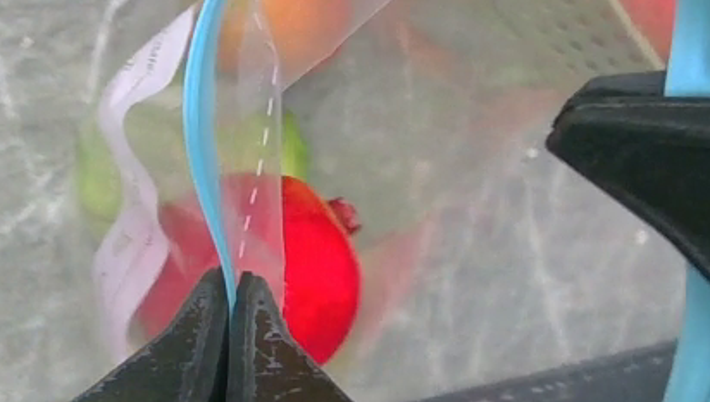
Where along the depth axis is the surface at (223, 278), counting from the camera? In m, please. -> 0.134 m.
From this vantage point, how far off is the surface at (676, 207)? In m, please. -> 0.143 m.
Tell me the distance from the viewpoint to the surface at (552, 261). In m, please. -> 0.473 m.
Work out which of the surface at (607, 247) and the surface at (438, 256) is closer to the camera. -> The surface at (438, 256).
